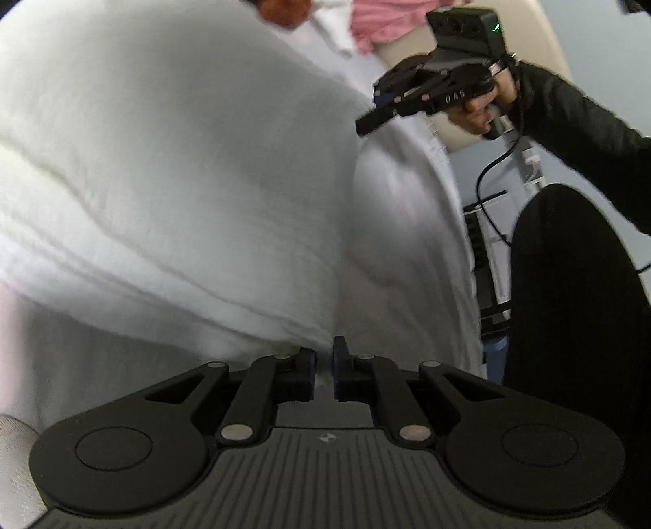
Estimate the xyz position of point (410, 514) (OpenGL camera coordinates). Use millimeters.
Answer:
(14, -42, -37)

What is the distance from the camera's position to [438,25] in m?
0.21

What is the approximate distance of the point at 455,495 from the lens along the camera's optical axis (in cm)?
4.0

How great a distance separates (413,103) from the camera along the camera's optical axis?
0.21m

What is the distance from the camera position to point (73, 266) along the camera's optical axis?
0.285 feet

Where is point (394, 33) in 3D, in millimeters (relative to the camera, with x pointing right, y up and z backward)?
(135, 494, -472)

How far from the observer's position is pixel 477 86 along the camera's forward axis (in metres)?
0.20

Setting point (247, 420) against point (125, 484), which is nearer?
point (125, 484)

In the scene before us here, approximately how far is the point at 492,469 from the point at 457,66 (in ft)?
0.98

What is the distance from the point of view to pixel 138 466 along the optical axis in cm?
4.2

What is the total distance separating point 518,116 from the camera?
0.27 metres

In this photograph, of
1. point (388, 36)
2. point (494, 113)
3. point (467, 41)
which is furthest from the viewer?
point (388, 36)

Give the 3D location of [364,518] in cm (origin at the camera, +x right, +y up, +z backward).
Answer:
(0.6, -4.2, -3.7)

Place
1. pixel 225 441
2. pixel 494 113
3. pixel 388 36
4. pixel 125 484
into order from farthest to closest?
pixel 388 36, pixel 494 113, pixel 225 441, pixel 125 484

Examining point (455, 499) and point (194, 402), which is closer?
point (455, 499)

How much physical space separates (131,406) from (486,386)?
10.2 cm

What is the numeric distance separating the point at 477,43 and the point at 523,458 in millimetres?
329

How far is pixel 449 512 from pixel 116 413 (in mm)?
78

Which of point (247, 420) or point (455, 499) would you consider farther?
point (247, 420)

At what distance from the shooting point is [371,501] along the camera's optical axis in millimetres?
41

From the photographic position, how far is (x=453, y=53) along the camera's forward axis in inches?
8.88

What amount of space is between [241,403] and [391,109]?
23.7cm

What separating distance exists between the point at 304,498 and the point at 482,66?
316 mm
